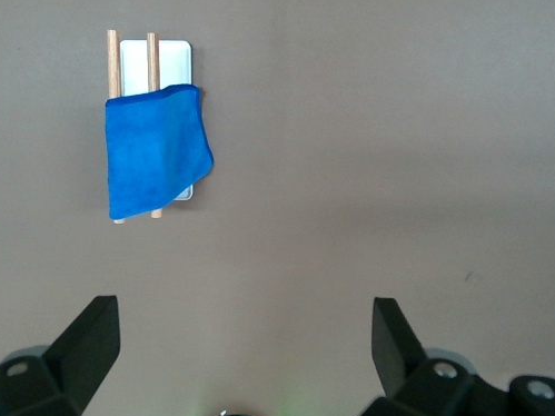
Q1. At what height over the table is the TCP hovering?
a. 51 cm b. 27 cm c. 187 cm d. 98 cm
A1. a.

